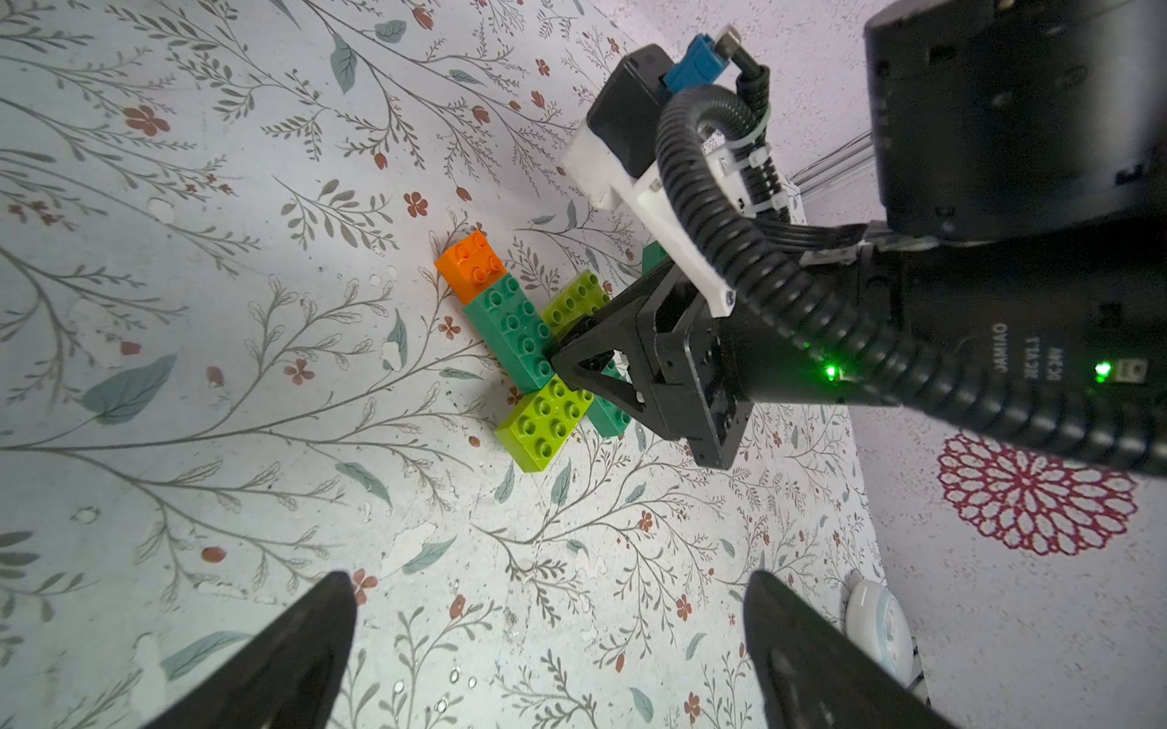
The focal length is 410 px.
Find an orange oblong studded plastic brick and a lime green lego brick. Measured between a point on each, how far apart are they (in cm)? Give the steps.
Orange oblong studded plastic brick: at (468, 264), depth ≈ 25.2 cm
Lime green lego brick: at (532, 434), depth ≈ 22.6 cm
Gap in the image plane ≈ 10.2 cm
Depth gap = 25.2 - 22.6 = 2.6 cm
Distance = √(gap in the image plane² + depth gap²) = √(10.2² + 2.6²) = 10.5 cm
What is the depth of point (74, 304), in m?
0.162
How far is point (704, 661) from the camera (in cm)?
32.4
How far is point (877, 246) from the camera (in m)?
0.133
